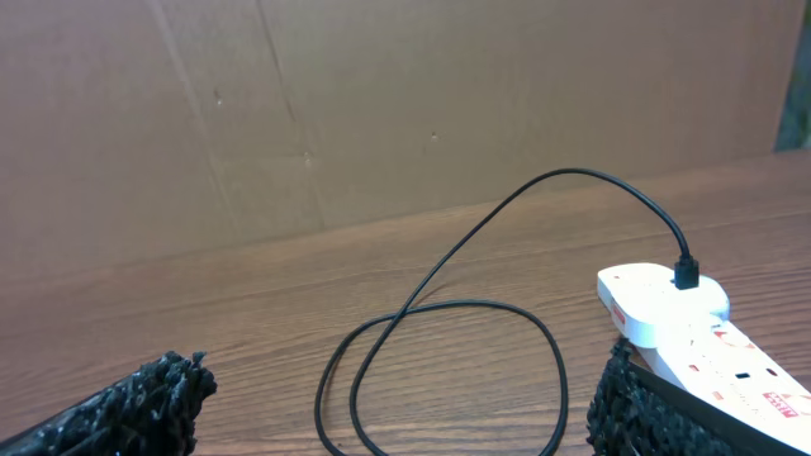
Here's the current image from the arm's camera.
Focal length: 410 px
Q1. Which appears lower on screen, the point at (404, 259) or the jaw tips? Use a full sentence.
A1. The jaw tips are lower in the image.

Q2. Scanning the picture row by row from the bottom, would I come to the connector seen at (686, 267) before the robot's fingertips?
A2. No.

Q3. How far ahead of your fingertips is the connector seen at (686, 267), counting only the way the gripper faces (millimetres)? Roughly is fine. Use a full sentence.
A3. Only counting the approach direction, the connector seen at (686, 267) is forward of the fingertip plane by 170 mm.

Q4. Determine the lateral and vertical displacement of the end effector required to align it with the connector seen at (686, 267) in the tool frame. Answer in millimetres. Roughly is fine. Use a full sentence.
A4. To line the gripper up with the connector seen at (686, 267) in its own frame, it should move 192 mm to the right and 70 mm down.

